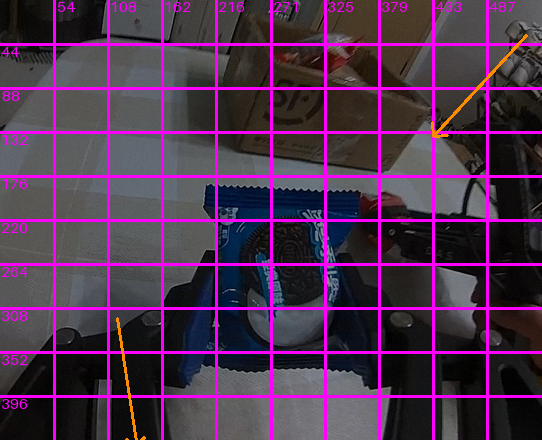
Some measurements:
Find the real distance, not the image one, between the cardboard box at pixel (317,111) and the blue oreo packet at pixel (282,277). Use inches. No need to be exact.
10in
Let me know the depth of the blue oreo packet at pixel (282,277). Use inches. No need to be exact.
4in
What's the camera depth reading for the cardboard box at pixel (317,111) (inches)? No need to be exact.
12in
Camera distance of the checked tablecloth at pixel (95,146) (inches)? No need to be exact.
11in
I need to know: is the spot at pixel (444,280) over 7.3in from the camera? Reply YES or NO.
YES
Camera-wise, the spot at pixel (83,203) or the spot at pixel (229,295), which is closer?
the spot at pixel (229,295)
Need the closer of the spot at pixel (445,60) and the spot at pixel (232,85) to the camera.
the spot at pixel (232,85)
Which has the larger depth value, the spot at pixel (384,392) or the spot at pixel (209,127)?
the spot at pixel (209,127)
